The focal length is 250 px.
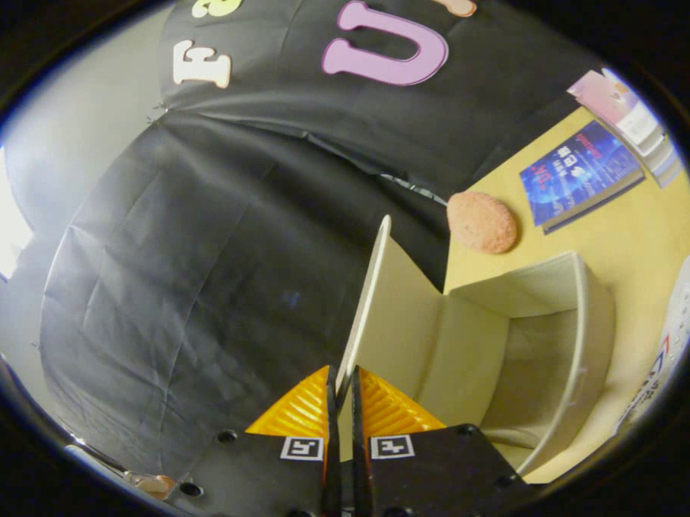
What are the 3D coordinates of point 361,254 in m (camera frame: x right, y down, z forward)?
(0.048, -0.014, 0.716)

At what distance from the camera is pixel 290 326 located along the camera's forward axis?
2.028 ft

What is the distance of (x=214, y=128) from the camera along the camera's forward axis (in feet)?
2.508

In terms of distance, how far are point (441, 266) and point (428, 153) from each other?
42.4 cm

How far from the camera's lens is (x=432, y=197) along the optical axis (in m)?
0.855

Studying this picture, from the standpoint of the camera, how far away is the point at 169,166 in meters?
0.688

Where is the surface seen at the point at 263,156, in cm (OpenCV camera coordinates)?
(-28.2, -41.3, 77.3)

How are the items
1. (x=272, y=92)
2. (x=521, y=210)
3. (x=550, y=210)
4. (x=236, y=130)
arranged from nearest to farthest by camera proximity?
1. (x=550, y=210)
2. (x=521, y=210)
3. (x=272, y=92)
4. (x=236, y=130)

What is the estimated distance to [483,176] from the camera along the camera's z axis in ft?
2.285

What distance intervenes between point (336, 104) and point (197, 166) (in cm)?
52.1

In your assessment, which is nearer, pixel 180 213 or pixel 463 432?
pixel 463 432

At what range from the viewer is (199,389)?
0.500 meters

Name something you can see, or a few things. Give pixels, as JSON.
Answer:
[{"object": "storage box", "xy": [536, 352]}, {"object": "tabletop", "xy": [621, 239]}]

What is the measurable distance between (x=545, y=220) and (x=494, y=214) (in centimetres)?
11.8

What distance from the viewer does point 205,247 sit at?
0.636 m

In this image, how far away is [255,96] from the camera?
664 millimetres

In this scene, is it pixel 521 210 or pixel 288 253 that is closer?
pixel 521 210

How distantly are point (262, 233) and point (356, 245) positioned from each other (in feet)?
0.902
